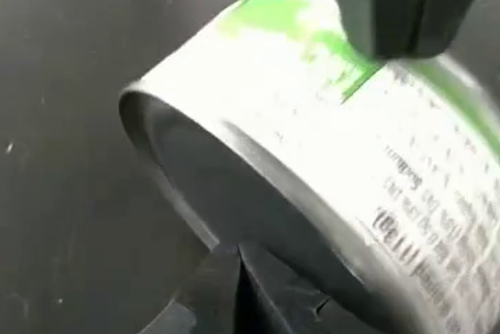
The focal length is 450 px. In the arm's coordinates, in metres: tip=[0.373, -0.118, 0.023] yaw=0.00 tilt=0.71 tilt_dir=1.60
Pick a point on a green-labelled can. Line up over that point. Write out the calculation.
Green-labelled can: pixel (363, 196)
Where the gripper would land: (236, 283)
Offset right in the image ≈ 0.018 m
Offset up in the image ≈ 0.003 m
Image right, in the arm's axes = (cos(yaw), sin(yaw)) = (cos(0.00), sin(0.00)) = (1.000, 0.000)
Image up, in the arm's axes = (-sin(yaw), cos(yaw)) = (0.000, 1.000)
Move = offset right * image right + offset up * image up = 0.018 * (1.000, 0.000) + 0.003 * (0.000, 1.000) = (0.018, 0.003) m
Target = tip + move = (0.373, -0.118) + (0.018, 0.003) = (0.391, -0.115) m
Distance to move = sqrt(0.018^2 + 0.003^2) = 0.018 m
Lined up before moving (within 0.02 m)? 0.018 < 0.02, so yes
